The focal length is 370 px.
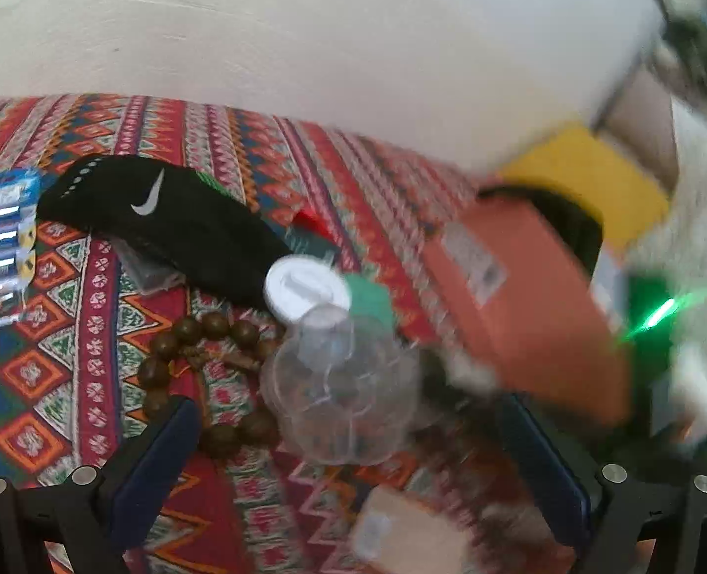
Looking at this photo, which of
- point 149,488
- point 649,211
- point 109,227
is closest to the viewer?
point 149,488

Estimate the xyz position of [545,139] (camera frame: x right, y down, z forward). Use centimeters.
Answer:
(51.7, -39.5, 83.6)

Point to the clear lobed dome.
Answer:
(343, 388)

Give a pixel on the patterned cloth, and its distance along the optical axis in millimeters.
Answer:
(56, 348), 165 millimeters

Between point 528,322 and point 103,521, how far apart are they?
1.029 ft

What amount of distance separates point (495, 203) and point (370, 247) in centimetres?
13.3

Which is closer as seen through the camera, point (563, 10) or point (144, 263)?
point (144, 263)

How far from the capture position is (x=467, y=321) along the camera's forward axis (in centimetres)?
34.5

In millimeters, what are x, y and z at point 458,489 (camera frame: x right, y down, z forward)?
(75, 144, 227)

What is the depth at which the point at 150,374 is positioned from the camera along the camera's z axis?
0.596ft

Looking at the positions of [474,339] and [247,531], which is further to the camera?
[474,339]

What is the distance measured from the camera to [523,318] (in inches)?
11.60

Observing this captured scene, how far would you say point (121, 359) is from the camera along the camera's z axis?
0.609ft

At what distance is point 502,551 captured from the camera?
19.9 cm

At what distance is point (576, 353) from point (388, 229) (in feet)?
0.799

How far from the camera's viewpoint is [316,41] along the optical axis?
482mm

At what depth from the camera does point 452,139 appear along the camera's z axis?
2.429ft

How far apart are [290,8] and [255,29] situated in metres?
0.062

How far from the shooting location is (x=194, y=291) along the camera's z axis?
24.2 cm
